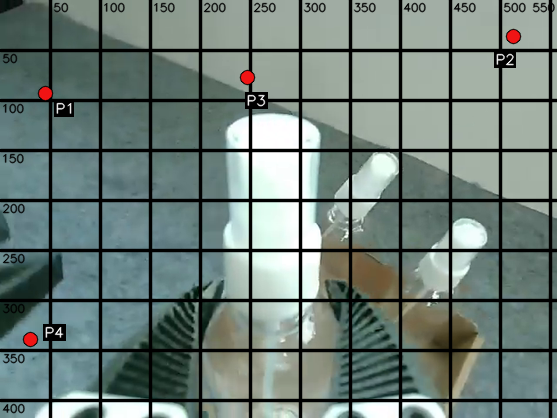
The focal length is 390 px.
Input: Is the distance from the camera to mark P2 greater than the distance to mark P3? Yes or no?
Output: no
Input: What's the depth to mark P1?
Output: 0.459 metres
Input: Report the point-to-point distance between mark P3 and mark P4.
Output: 0.356 metres
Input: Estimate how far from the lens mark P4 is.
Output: 0.277 metres
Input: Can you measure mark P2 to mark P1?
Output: 0.490 metres
